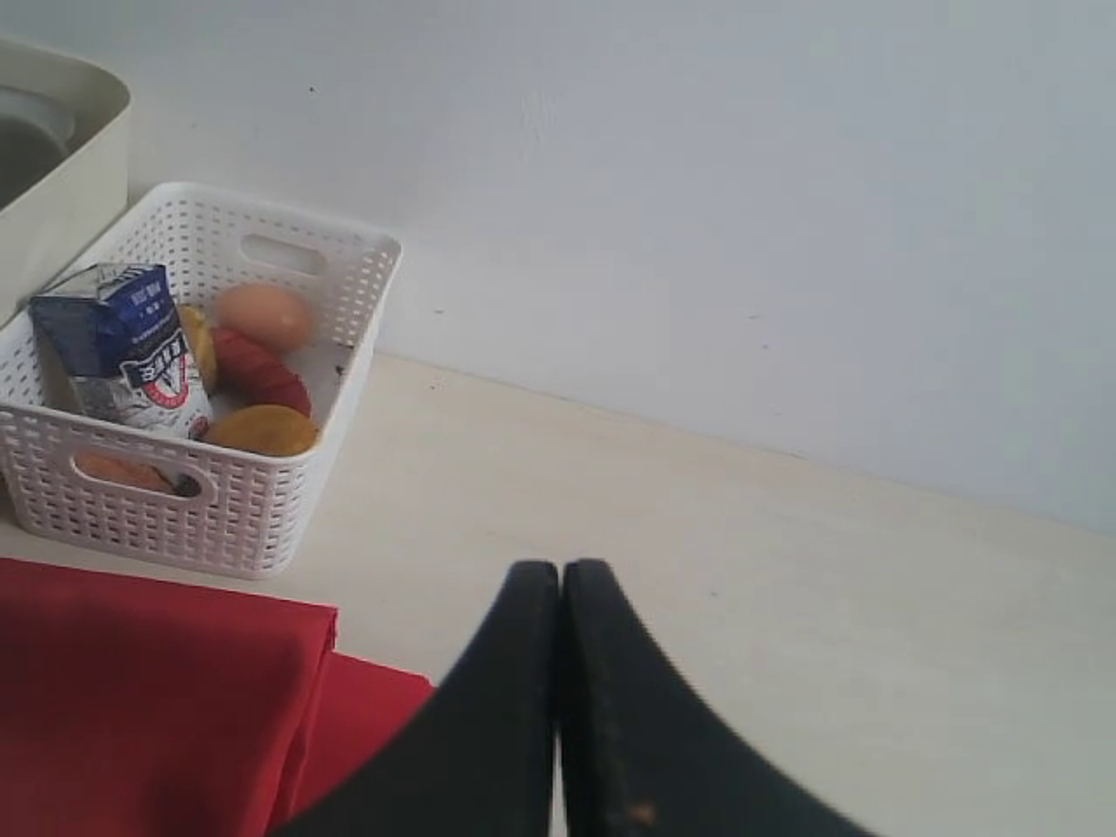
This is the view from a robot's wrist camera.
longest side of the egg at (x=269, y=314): 2.3 inches
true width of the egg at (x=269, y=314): 1.5 inches
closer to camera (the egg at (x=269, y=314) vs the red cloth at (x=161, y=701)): the red cloth
